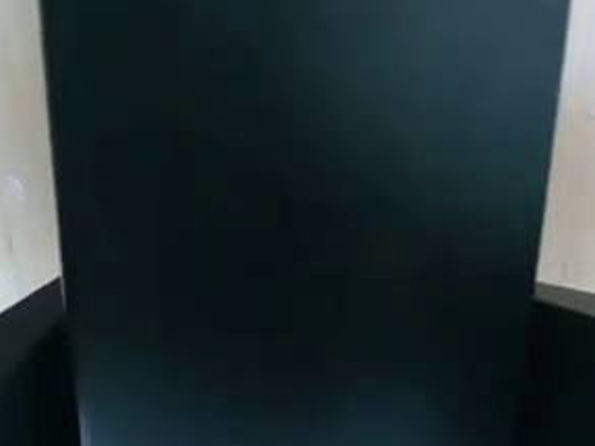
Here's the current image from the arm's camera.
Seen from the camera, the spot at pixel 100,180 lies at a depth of 0.065 m.
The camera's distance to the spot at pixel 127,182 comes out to 0.065 m.
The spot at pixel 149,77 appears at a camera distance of 0.062 m.
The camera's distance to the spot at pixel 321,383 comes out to 0.076 m.
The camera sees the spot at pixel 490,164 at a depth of 0.070 m.
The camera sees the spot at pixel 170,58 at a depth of 0.062 m.
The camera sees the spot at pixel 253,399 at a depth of 0.075 m.
